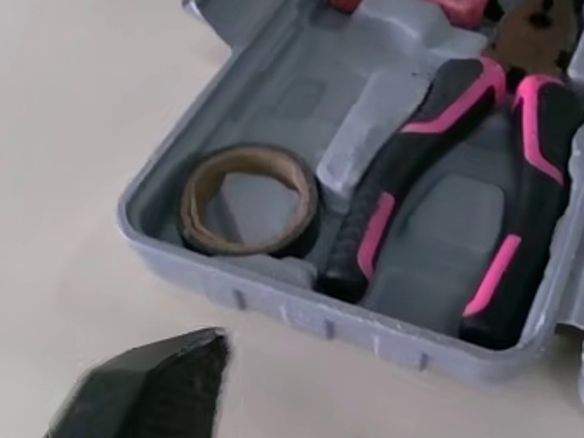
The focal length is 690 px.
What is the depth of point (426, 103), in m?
0.220
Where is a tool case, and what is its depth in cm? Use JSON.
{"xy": [259, 289], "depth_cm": 17.3}
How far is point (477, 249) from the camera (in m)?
0.198
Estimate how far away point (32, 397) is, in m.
0.169
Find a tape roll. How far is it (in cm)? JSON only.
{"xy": [193, 205], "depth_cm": 19.3}
